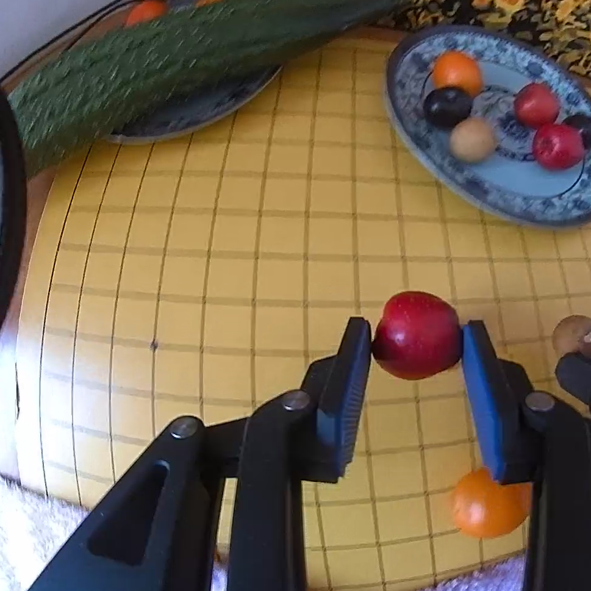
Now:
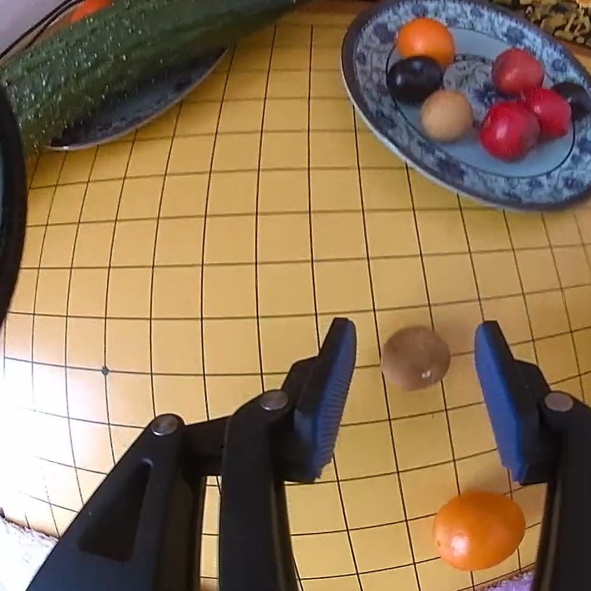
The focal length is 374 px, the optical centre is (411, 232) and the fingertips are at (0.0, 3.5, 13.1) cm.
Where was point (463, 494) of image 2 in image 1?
[477, 471]
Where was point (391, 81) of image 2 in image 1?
[427, 107]
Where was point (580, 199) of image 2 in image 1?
[587, 219]
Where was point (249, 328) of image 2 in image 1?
[297, 314]
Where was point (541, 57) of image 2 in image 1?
[557, 91]
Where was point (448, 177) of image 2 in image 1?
[474, 194]
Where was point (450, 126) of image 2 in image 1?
[476, 149]
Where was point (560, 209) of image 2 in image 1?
[569, 227]
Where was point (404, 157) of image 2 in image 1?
[437, 174]
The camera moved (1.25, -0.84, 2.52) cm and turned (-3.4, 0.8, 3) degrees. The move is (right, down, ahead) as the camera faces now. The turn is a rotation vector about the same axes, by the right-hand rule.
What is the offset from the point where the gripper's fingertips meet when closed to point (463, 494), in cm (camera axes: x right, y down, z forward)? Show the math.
In image 1: (477, 471)
Lens distortion: too large to triangulate
Estimated depth ≈ 11.7 cm
Right of the camera ≈ 2.0 cm
Down from the camera ≈ 10.0 cm
From the fingertips = (right, down, depth) - fingertips = (2.0, 10.0, 11.7) - (0.0, 3.5, 13.1) = (2.0, 6.5, -1.4) cm
Between the fingers? no
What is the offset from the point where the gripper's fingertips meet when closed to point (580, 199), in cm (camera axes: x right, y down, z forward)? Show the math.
In image 1: (587, 219)
Lens distortion: large, but it has little effect on this depth
Without the rotation = (587, 219) rotated by (3.4, -0.8, -3) degrees = (580, 188)
Disparity in y = 188 - 199 = -11 px
Pixels from centre = 188 - 232 = -44 px
Depth = (focal length · move down - pixels from centre · move ahead) / disparity = (374 · (-0.84) - (-44) · 2.52) / (-11) = (-314.16 - (-110.88)) / (-11) = -203.28 / (-11) = 18.5 cm
Right of the camera ≈ 9.0 cm
Down from the camera ≈ -1.8 cm
From the fingertips = (right, down, depth) - fingertips = (9.0, -1.8, 18.5) - (0.0, 3.5, 13.1) = (9.0, -5.3, 5.4) cm
Between the fingers? no
